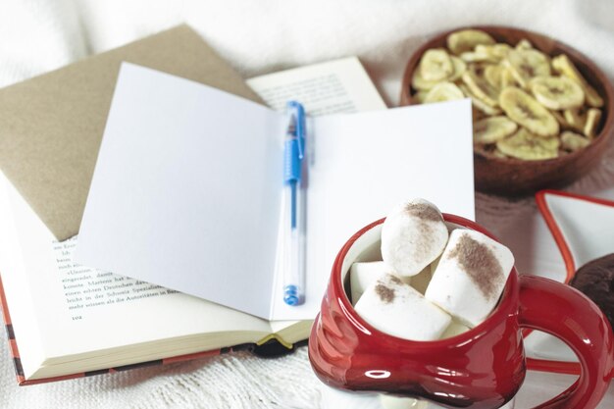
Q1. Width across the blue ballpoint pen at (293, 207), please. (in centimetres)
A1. ~1.3 cm

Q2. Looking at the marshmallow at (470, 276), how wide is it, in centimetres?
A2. ~3.3 cm

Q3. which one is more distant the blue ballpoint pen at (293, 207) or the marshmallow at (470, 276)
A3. The blue ballpoint pen

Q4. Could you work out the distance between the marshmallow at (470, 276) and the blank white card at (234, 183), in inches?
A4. ~9.8 in

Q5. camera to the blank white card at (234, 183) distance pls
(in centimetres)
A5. ~75.1 cm

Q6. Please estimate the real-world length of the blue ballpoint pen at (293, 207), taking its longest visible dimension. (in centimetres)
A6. ~13.3 cm

